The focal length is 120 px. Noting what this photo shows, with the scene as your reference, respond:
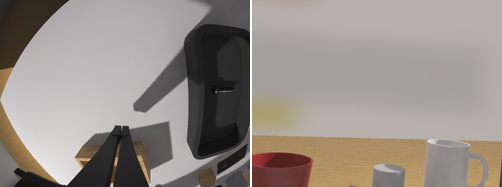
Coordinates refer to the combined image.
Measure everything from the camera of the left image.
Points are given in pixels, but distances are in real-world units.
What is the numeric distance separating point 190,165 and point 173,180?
0.179 ft

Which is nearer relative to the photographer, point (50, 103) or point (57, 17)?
point (57, 17)

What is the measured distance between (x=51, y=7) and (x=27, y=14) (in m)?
0.07

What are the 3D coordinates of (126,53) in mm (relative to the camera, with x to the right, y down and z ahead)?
(2, -45, 126)

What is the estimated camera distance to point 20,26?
17.0 centimetres

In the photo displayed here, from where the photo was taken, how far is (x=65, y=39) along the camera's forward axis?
13.1cm

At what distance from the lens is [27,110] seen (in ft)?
0.60

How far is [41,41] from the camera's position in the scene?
0.14 meters

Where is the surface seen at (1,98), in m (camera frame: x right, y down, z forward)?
(-0.366, 0.012, 0.201)

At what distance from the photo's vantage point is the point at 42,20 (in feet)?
0.71

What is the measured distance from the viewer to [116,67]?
0.13m

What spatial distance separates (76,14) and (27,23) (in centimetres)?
21.2

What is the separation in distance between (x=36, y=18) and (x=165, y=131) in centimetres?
38.3

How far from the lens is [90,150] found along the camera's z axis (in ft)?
0.53

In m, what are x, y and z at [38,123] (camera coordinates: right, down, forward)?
(-0.175, 0.059, 0.184)

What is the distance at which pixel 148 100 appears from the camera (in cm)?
13.7

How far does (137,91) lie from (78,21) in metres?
0.12

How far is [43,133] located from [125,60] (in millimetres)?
220

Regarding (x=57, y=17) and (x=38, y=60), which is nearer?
(x=57, y=17)

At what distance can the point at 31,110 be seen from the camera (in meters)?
0.18
